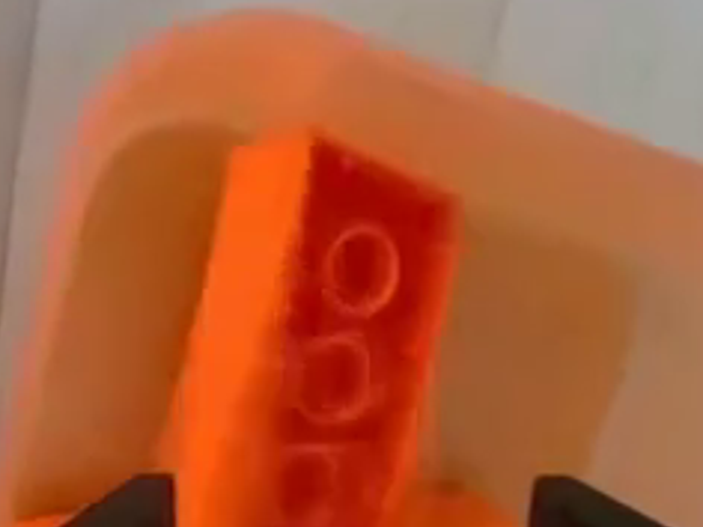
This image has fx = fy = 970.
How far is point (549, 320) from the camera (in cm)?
18.8
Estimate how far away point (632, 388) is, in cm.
19.7
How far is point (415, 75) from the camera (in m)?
0.167
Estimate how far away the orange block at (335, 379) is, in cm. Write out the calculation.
Physical span ≈ 3.3 cm
Edge pixels: (188, 349), (421, 397)
Span in the image = √((421 - 188)² + (397 - 349)²) = 238 px
Depth = focal length · physical span / span in the image = 970 · 3.3 / 238 = 13.4 cm
